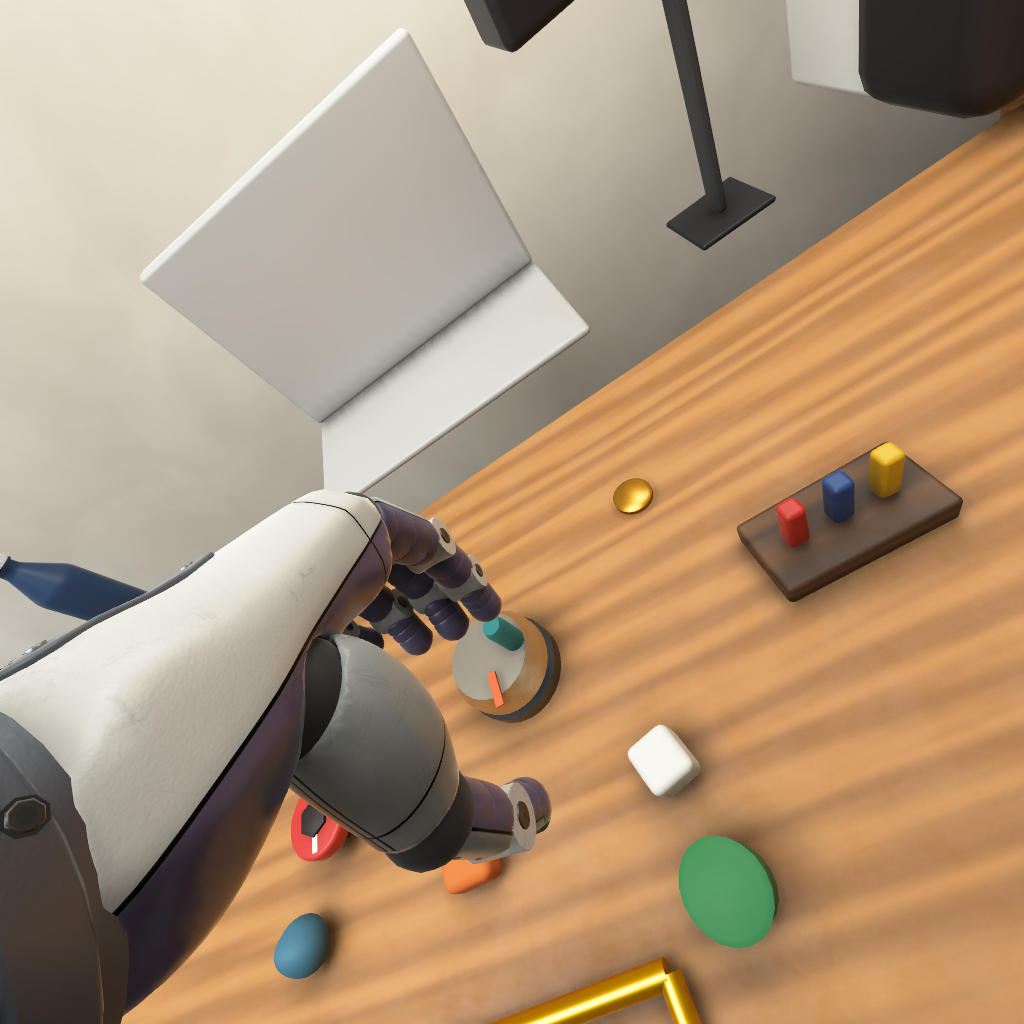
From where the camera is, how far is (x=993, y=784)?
0.28 m

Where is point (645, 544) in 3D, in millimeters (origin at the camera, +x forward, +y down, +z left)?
(469, 31, -126)

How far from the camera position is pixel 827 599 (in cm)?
37.0

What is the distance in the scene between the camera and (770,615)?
0.38 m

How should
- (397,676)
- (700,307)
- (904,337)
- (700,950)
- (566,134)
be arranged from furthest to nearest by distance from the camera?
(700,307) > (566,134) > (904,337) > (700,950) > (397,676)

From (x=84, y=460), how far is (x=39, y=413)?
0.479ft

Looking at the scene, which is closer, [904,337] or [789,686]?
[789,686]

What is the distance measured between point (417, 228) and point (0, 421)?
1151mm

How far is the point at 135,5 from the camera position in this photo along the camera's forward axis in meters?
0.77

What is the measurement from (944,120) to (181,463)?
2.19 m

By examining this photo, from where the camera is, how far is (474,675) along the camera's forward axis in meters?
0.43

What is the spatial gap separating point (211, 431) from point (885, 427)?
1419mm

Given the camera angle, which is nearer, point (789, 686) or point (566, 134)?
point (789, 686)

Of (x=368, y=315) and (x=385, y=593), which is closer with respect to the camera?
(x=385, y=593)

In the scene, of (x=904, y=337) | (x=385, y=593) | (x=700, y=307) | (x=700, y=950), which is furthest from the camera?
(x=700, y=307)

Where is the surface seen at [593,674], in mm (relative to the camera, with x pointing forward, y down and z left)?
(432, 142, -71)

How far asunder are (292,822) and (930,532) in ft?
1.94

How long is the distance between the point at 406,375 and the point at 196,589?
757mm

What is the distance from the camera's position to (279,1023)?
0.42 meters

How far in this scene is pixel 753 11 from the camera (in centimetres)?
100.0

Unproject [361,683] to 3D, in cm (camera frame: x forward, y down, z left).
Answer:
(9.2, 3.2, 2.8)

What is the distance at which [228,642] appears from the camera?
76 millimetres

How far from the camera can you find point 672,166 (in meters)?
1.16
